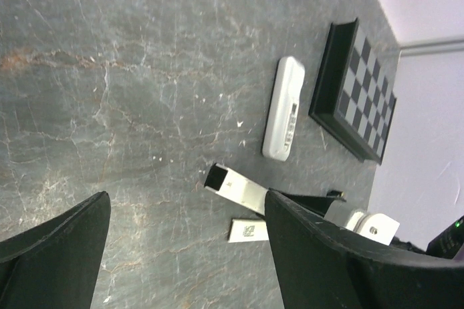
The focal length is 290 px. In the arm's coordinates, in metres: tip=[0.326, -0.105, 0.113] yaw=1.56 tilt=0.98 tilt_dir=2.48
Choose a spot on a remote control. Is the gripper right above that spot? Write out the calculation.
Remote control: pixel (285, 101)
Spot straight below the gripper: (96, 169)
Offset right in the picture ≈ 0.242 m
Offset up in the picture ≈ 0.057 m
Picture right, in the arm's axes = (cos(yaw), sin(yaw)) = (cos(1.56), sin(1.56)) = (0.011, 1.000)
Picture up, in the arm's axes = (-sin(yaw), cos(yaw)) = (-1.000, 0.011)
Move = offset right × picture right + offset up × picture up = 0.242 × (0.011, 1.000) + 0.057 × (-1.000, 0.011) = (-0.054, 0.243) m
Target = tip + move = (0.326, -0.105) + (-0.054, 0.243) = (0.272, 0.138) m
Distance to move = √((-0.054)² + 0.243²) = 0.249 m
Lined up (within 0.02 m)? 0.249 ≥ 0.02, so no
